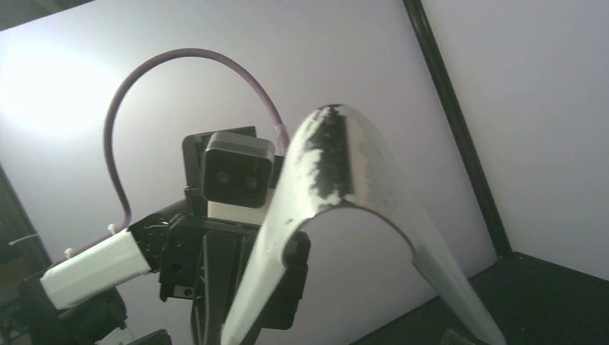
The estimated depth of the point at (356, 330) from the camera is 78.5 cm.
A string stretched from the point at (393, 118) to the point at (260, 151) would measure 66.1 cm.
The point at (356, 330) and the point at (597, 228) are 55.0 cm apart.
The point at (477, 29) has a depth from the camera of 64.3 cm.
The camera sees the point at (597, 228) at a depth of 57.9 cm.
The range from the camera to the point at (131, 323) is 69.2 cm.
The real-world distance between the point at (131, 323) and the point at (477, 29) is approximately 98.7 cm.
